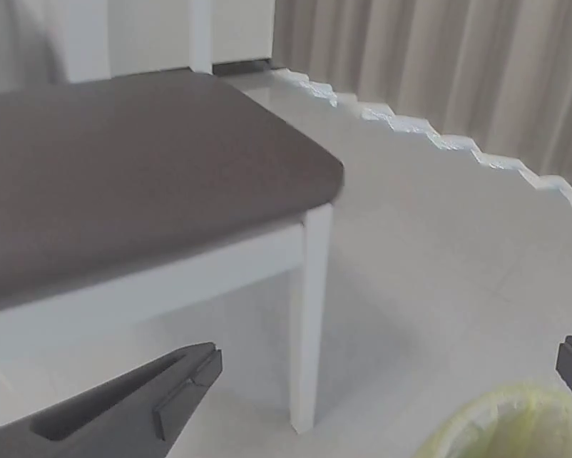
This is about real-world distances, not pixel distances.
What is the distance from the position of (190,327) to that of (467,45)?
4.620ft

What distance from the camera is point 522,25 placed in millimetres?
1046

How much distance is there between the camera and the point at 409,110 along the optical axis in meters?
1.673

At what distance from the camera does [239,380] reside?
70.7 centimetres

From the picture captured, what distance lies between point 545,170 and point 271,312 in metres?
1.222

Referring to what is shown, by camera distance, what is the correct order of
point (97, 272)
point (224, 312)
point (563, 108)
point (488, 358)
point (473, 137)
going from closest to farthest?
1. point (97, 272)
2. point (488, 358)
3. point (224, 312)
4. point (563, 108)
5. point (473, 137)

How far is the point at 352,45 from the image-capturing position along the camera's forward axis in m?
1.813

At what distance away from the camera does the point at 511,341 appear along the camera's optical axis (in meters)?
0.708

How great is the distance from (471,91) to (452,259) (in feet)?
2.865

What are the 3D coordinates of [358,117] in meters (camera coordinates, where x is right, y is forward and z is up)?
(0.388, 1.956, 0.613)

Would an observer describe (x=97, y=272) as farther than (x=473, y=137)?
No

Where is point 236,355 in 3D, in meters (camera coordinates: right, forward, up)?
(-0.104, 0.755, -0.254)

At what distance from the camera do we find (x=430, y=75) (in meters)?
1.520

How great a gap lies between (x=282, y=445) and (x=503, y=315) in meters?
0.558

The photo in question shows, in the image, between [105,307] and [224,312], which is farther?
[224,312]

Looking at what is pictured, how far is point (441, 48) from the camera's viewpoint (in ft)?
4.666

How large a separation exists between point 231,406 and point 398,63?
1.615 m

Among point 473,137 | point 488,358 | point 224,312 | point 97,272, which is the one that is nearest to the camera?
point 97,272

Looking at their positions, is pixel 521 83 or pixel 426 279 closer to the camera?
pixel 426 279

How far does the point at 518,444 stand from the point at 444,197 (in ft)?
3.207

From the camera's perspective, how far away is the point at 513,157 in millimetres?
1328

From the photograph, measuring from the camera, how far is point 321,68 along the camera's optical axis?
6.776ft

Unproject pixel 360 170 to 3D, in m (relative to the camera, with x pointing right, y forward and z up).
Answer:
(0.286, 1.413, 0.227)
